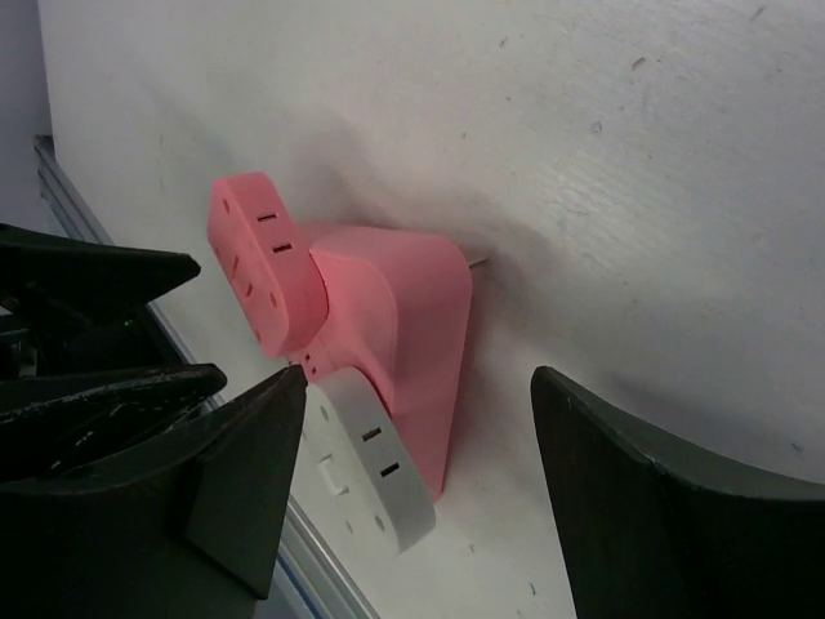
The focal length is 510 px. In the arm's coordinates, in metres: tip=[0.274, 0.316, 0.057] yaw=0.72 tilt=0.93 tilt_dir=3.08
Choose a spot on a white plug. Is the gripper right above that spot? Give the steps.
White plug: at (374, 480)
Going straight down, the gripper lands at: (510, 341)
Offset right in the picture: about -0.009 m
Offset up in the picture: about -0.033 m
Picture right, in the arm's axes = (cos(yaw), sin(yaw)) = (cos(0.72), sin(0.72)) = (0.752, 0.659)
Picture up, in the arm's axes = (-sin(yaw), cos(yaw)) = (-0.659, 0.752)
Move = offset right * picture right + offset up * picture up = -0.009 * (0.752, 0.659) + (-0.033) * (-0.659, 0.752) = (0.015, -0.031) m
Target = tip + move = (0.274, 0.316) + (0.015, -0.031) = (0.289, 0.285) m
Length of the move = sqrt(0.015^2 + (-0.031)^2) = 0.034 m
Lined up (within 0.02 m)? 0.034 >= 0.02, so no
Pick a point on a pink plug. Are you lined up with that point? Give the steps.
Pink plug: at (368, 299)
Going straight down, the gripper lands at: (510, 341)
Offset right in the picture: about -0.019 m
Offset up in the picture: about 0.021 m
Picture right, in the arm's axes = (cos(yaw), sin(yaw)) = (cos(0.72), sin(0.72)) = (0.752, 0.659)
Picture up, in the arm's axes = (-sin(yaw), cos(yaw)) = (-0.659, 0.752)
Move = offset right * picture right + offset up * picture up = -0.019 * (0.752, 0.659) + 0.021 * (-0.659, 0.752) = (-0.028, 0.003) m
Target = tip + move = (0.274, 0.316) + (-0.028, 0.003) = (0.246, 0.319) m
Length of the move = sqrt((-0.028)^2 + 0.003^2) = 0.028 m
Lined up (within 0.02 m)? 0.028 >= 0.02, so no
